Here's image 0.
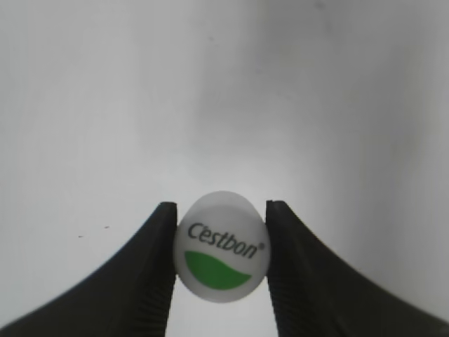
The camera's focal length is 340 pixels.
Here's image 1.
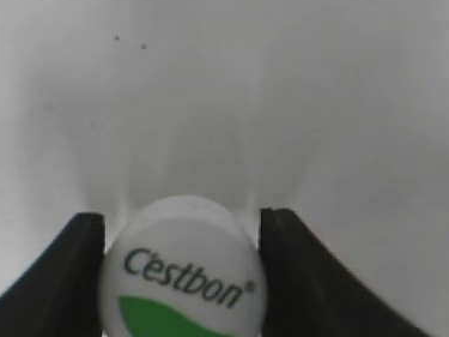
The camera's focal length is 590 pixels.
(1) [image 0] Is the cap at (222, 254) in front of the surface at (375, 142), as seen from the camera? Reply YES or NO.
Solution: YES
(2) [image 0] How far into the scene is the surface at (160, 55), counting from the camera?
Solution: 0.181 meters
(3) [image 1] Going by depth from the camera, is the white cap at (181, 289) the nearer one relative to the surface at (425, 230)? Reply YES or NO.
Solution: YES
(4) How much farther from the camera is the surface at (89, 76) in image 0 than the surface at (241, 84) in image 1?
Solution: 0.069 meters
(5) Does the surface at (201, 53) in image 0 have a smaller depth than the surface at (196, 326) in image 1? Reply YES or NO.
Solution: NO
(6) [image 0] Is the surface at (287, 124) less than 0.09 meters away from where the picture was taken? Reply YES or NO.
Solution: NO
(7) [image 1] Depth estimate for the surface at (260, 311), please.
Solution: 0.112 meters
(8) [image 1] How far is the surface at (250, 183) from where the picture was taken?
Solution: 0.127 meters
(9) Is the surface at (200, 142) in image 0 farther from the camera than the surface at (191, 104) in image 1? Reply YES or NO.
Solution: YES
